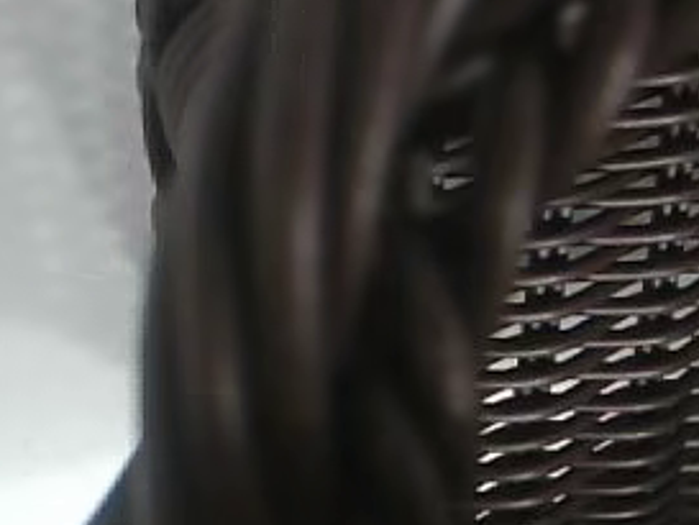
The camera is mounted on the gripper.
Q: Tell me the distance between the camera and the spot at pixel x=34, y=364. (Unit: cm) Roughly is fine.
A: 24 centimeters
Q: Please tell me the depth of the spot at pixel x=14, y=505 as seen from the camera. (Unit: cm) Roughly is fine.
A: 25 centimeters
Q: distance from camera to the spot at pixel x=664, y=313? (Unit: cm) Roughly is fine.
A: 24 centimeters
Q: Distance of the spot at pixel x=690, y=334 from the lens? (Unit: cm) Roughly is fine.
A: 24 centimeters
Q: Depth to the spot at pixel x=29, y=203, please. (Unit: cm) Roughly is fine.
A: 23 centimeters
